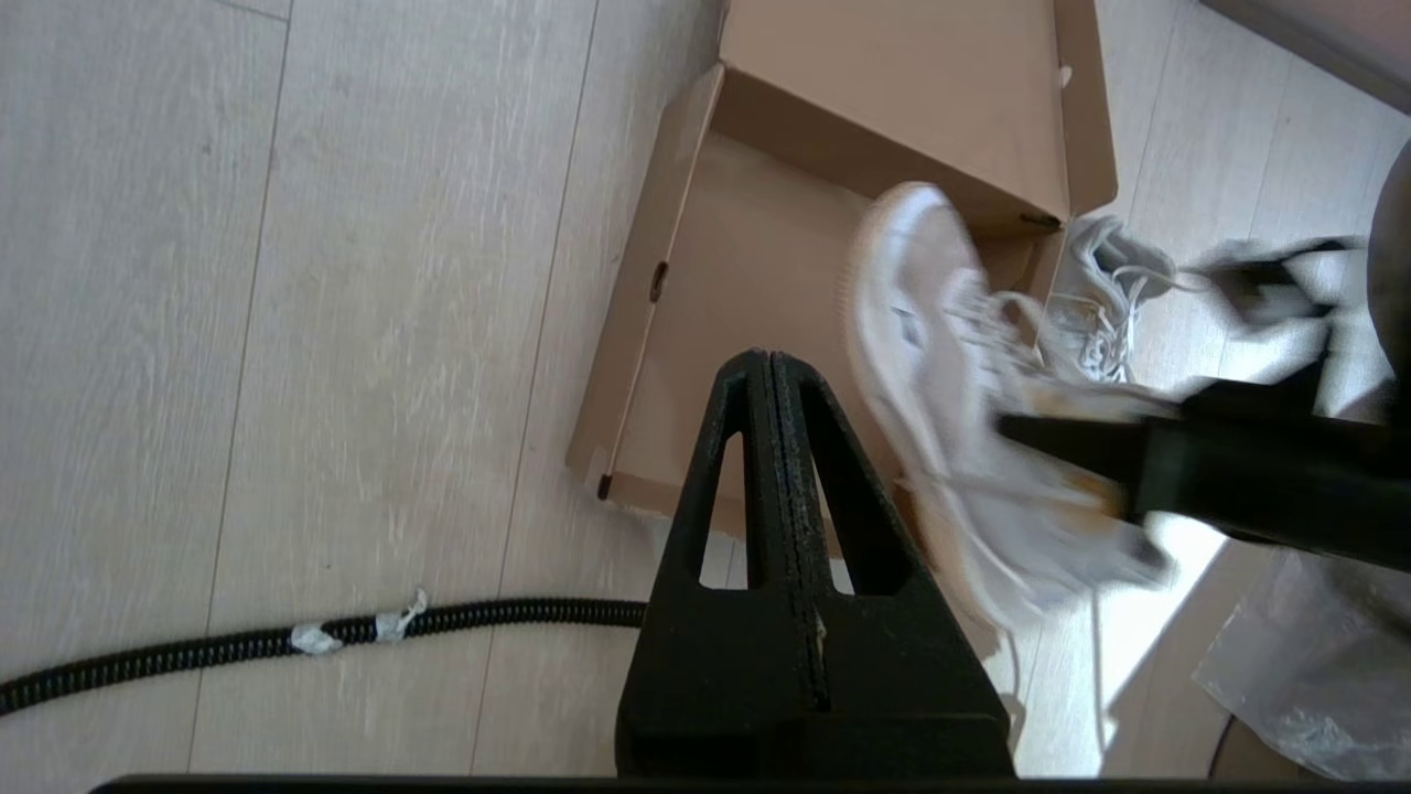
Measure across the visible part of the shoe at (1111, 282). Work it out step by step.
Real span ≈ 11.9 cm
Edge pixels: (1074, 359), (1132, 239)
Apparent span = √((1132 - 1074)² + (359 - 239)²) = 133 px
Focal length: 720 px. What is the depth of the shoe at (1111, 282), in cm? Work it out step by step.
Depth = focal length · real span / apparent span = 720 · 11.9 / 133 = 64.4 cm
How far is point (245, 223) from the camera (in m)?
0.499
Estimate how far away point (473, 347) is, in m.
0.566
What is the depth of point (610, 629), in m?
0.633
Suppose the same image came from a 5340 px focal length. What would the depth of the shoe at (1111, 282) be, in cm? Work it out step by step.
Depth = focal length · real span / apparent span = 5340 · 11.9 / 133 = 477.8 cm
